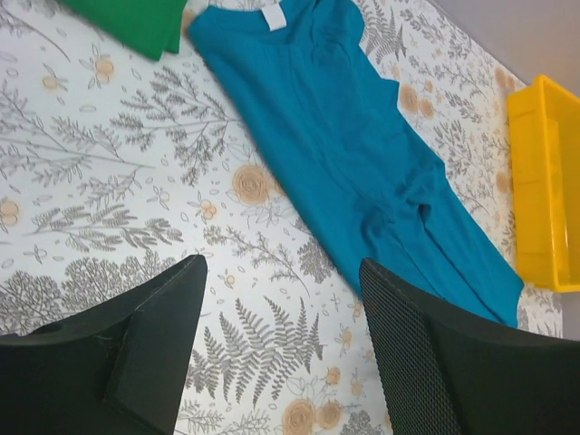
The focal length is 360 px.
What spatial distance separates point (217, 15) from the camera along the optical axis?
13.09 inches

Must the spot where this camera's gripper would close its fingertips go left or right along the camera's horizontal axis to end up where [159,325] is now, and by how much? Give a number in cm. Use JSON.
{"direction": "left", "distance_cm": 3.2}

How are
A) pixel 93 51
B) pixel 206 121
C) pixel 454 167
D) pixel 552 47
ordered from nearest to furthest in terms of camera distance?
pixel 93 51, pixel 206 121, pixel 454 167, pixel 552 47

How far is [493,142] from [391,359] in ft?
2.09

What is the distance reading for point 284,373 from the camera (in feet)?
1.14

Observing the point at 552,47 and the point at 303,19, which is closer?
the point at 303,19

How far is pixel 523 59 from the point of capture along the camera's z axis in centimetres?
67.7

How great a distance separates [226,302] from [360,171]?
0.709ft

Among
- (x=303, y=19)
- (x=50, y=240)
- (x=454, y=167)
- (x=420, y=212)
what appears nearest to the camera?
(x=50, y=240)

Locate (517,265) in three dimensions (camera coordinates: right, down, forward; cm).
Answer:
(41.3, 7.9, 61.8)

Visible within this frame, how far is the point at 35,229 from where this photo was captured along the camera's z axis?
248mm

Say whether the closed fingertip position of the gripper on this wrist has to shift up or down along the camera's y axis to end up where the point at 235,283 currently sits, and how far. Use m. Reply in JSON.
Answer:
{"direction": "down", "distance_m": 0.039}

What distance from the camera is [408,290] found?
0.10 m

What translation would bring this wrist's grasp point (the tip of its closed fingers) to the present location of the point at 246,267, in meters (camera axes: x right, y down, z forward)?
(-0.033, 0.026, 0.185)

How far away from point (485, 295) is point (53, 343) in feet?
1.98

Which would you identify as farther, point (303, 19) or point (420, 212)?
point (420, 212)

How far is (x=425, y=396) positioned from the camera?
7.8 centimetres

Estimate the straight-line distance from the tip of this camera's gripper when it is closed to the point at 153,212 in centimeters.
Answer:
18.0

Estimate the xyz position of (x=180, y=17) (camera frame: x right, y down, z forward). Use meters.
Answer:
(-0.089, -0.177, 0.306)

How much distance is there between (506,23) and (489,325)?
28.15 inches

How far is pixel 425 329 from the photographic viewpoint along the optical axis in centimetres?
7.9

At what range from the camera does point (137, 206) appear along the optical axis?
0.29m

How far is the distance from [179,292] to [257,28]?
1.085 ft

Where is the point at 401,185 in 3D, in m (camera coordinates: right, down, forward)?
(0.155, -0.046, 0.464)

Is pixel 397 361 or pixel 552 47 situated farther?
pixel 552 47

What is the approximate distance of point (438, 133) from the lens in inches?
20.69

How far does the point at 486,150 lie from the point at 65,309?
0.64 meters
